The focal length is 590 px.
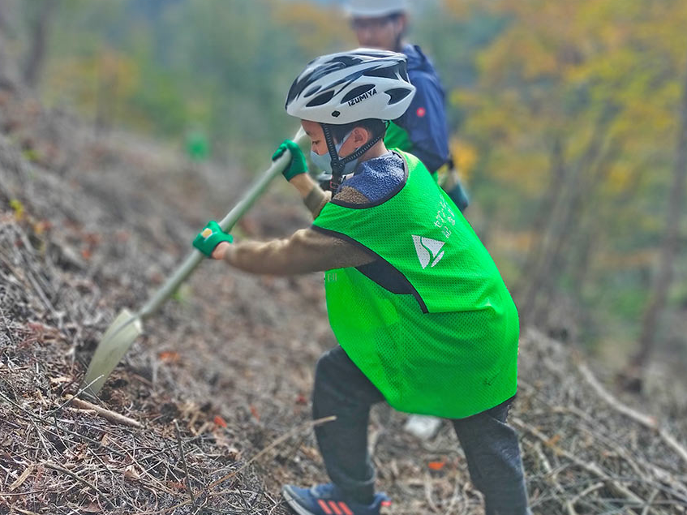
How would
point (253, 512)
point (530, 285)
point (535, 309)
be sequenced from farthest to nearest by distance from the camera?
point (530, 285) > point (535, 309) > point (253, 512)

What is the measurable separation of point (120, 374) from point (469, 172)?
15.0 metres

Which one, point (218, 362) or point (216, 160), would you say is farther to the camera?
point (216, 160)

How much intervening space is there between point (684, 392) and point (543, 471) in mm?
4193

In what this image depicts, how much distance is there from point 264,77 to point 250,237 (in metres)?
30.0

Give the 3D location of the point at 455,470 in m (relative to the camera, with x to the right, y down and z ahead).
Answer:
(0.68, 1.30, 3.57)

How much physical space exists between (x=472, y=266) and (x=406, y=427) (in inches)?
80.6

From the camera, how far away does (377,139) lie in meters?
2.31

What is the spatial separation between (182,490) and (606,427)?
8.94 feet

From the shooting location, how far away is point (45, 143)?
7180 mm

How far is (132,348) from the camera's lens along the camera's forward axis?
10.6 ft

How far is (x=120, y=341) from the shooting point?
286cm

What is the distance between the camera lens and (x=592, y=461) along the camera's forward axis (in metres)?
3.44

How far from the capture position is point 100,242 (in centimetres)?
519

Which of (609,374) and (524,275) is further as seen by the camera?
(524,275)

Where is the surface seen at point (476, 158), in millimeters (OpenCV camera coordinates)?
(3614, -2692, 16164)

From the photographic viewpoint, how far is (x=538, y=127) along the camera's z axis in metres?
11.8

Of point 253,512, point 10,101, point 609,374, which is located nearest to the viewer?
point 253,512

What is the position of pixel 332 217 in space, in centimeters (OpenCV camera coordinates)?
(-4, -15, 215)

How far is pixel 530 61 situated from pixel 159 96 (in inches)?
1220

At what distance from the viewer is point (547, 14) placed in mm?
11235

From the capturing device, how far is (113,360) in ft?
9.15

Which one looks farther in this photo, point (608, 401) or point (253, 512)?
point (608, 401)
